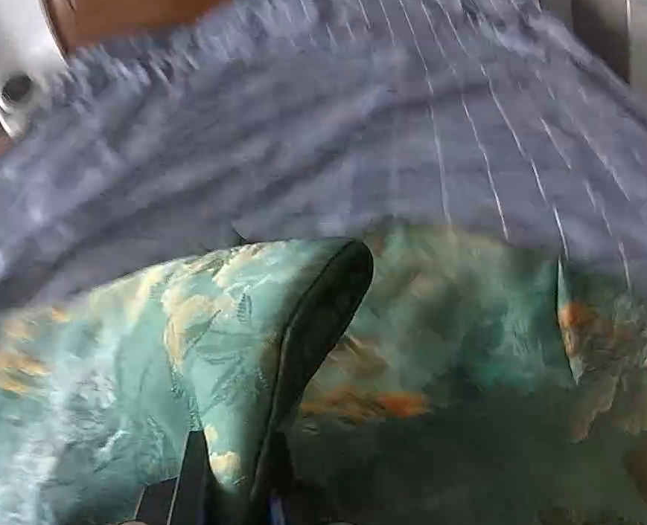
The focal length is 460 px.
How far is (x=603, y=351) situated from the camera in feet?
0.762

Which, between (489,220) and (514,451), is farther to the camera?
(489,220)

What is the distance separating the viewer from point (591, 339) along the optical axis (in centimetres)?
24.1

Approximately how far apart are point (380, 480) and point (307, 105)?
2.083 ft

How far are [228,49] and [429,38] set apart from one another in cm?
55.3

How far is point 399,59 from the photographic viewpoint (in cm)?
84.0

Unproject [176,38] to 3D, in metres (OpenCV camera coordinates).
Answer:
(-0.443, -0.755, 1.330)

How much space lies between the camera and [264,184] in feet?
1.700

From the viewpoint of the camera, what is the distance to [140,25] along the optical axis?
4.833 feet

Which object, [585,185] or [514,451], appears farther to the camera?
[585,185]

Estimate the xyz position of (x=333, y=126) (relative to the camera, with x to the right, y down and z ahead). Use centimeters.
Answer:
(1.8, -18.8, 61.9)

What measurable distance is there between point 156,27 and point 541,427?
1746 mm

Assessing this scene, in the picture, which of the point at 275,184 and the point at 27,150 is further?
the point at 27,150

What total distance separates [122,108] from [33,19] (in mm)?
1283

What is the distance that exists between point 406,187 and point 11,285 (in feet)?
1.488

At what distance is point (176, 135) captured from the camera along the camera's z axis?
0.740 metres

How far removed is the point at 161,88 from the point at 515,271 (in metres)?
1.036

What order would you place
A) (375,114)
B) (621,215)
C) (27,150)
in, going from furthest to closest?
(27,150) > (375,114) > (621,215)

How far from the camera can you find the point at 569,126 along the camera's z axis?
523mm

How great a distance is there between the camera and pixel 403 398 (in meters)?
0.250

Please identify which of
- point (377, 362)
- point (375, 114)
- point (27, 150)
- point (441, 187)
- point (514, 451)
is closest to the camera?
point (514, 451)

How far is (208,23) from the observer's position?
128.6 centimetres

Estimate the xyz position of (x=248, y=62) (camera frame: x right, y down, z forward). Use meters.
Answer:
(-0.166, -0.507, 1.066)
